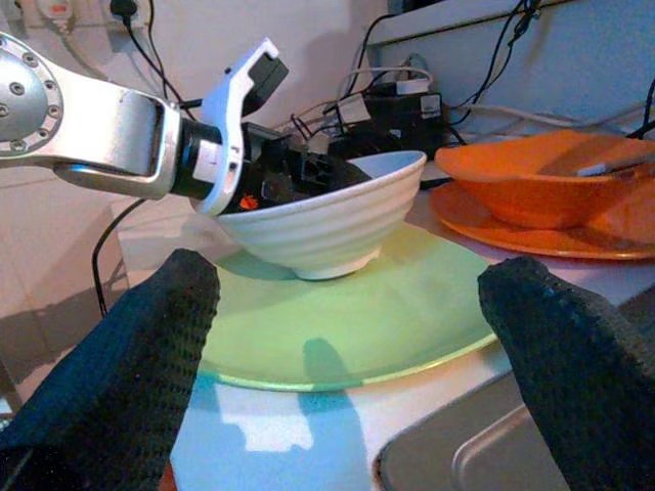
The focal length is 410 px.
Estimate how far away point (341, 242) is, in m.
0.249
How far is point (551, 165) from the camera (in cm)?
41.1
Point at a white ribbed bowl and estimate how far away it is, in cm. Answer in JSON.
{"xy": [325, 235], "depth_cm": 24.2}
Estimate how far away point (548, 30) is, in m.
0.487
